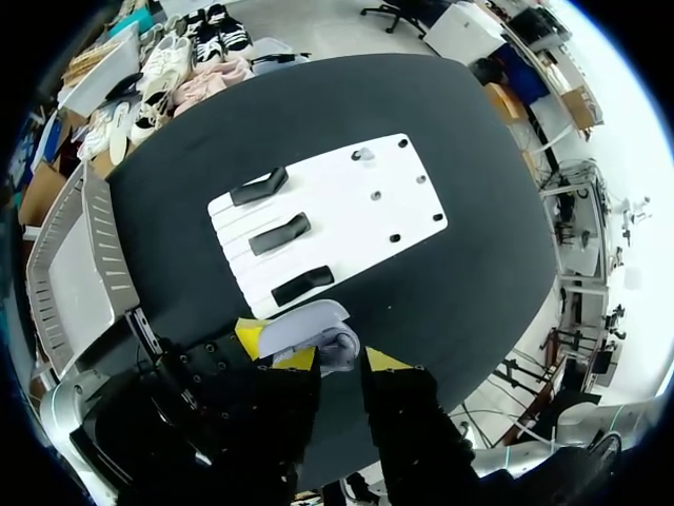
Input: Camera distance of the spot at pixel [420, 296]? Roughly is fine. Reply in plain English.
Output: I'd say 308 millimeters.
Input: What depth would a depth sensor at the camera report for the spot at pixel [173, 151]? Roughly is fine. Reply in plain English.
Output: It's about 222 millimeters away.
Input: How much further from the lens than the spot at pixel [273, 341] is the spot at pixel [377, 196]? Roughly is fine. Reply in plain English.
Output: 178 millimeters more distance.
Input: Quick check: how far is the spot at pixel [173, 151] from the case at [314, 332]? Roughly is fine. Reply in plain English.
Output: approx 327 millimeters
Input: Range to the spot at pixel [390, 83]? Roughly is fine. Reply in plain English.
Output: About 292 millimeters from the camera.
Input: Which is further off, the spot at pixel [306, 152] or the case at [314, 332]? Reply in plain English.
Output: That would be the spot at pixel [306, 152].
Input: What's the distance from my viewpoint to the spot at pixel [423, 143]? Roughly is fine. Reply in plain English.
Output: Somewhere near 305 millimeters.
